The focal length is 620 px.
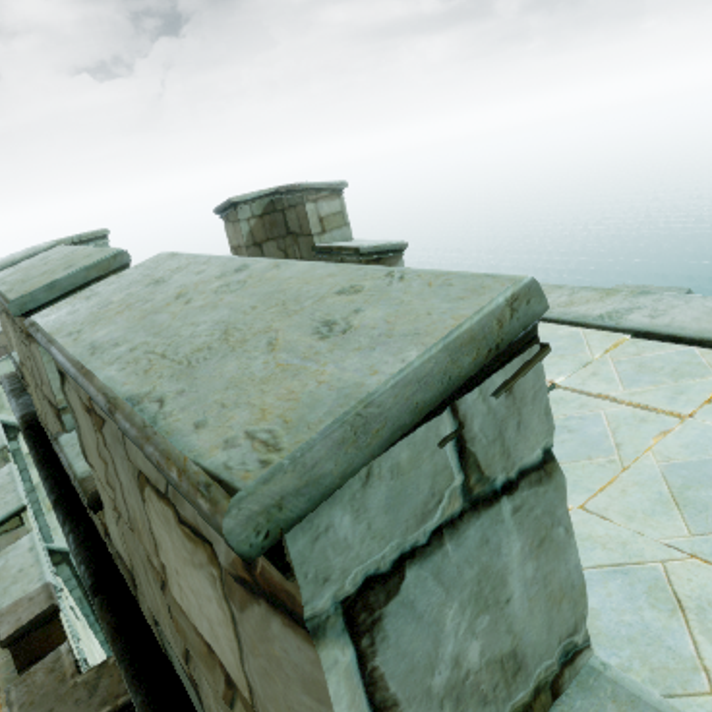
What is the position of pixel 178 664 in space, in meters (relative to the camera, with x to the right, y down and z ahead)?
(-0.56, 0.97, 2.25)

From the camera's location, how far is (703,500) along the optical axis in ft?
8.42

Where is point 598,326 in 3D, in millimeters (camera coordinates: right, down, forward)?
(1785, -229, 4447)

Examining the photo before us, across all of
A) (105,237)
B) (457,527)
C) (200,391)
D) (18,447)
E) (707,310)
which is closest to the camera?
(457,527)

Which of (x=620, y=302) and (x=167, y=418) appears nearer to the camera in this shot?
(x=167, y=418)

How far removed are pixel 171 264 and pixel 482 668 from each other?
189 centimetres

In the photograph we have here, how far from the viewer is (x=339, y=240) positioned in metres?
7.91

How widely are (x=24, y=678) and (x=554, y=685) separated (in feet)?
26.1

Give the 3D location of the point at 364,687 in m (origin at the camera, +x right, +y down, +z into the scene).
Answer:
(0.02, 0.48, 1.02)

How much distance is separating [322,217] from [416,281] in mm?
6693

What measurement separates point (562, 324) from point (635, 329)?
0.62 metres

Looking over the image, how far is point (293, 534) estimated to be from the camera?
2.94 feet

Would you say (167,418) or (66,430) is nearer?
(167,418)

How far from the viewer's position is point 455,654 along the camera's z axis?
1.11m

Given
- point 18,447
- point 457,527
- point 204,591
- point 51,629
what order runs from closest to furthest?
point 457,527
point 204,591
point 51,629
point 18,447

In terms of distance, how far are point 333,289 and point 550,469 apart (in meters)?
0.60

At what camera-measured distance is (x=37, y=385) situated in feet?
13.9

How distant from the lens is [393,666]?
1.03 meters

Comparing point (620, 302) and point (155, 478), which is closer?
point (155, 478)

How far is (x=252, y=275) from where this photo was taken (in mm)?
1827

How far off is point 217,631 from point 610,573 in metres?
1.52

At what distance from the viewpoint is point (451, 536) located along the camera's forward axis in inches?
42.2

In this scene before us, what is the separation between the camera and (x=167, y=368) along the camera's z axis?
54.5 inches
